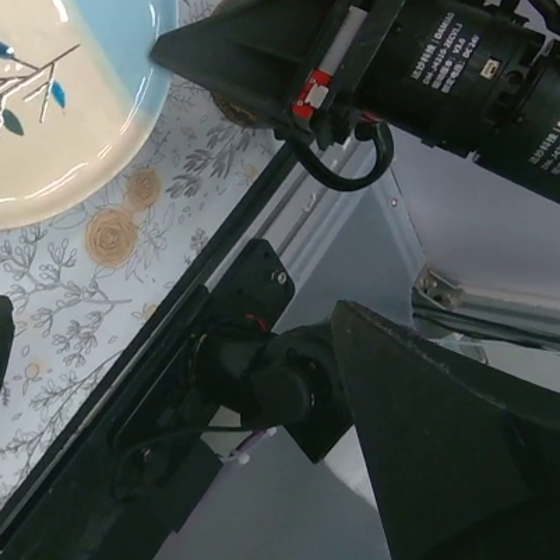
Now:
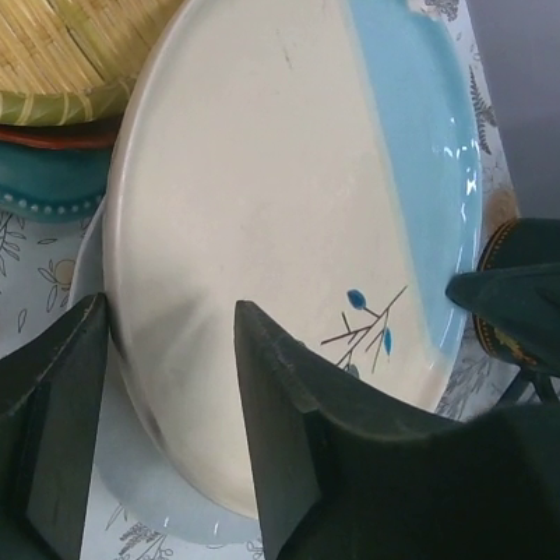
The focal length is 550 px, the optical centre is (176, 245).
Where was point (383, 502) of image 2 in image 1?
on the gripper
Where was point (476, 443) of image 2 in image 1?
on the gripper
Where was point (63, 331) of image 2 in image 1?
on the gripper
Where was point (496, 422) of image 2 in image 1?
on the gripper
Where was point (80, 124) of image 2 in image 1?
out of view
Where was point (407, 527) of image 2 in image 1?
on the gripper
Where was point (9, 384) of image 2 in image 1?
on the gripper
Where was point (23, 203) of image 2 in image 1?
out of view
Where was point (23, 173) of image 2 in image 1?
out of view
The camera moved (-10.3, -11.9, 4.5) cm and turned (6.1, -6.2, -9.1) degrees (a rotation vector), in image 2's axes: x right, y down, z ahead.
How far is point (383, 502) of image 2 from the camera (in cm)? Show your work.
Same point in image 1: it moves with the camera, so can't triangulate
Estimated depth ≈ 5.0 cm
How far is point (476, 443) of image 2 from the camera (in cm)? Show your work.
Same point in image 1: it moves with the camera, so can't triangulate
Estimated depth ≈ 3.5 cm
